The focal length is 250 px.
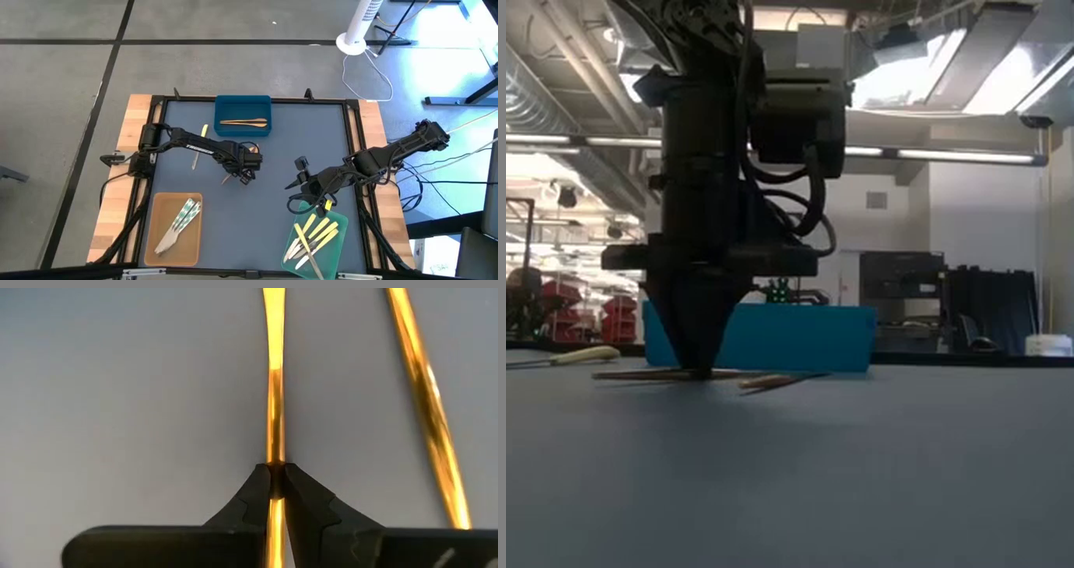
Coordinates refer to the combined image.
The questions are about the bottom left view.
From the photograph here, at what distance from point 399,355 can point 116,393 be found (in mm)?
140

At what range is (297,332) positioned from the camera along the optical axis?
4.54 inches

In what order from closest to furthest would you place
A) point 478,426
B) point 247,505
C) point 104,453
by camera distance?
point 247,505 < point 478,426 < point 104,453

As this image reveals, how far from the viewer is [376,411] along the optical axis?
4.74 inches

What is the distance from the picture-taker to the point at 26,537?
160 millimetres

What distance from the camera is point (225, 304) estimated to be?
115mm

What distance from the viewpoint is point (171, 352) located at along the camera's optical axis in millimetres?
123

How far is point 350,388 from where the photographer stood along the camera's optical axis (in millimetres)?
119

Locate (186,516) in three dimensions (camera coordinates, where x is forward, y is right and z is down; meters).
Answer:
(0.145, -0.037, 0.050)

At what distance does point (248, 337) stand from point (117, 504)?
0.12 m

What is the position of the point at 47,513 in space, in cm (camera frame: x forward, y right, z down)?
(15.5, -12.6, 5.1)

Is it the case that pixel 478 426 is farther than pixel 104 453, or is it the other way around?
pixel 104 453

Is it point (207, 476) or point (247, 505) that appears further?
point (207, 476)

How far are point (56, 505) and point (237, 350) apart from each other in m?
0.14

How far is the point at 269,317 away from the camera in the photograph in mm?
112

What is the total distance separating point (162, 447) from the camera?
0.448ft

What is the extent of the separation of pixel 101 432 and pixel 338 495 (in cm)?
13.3
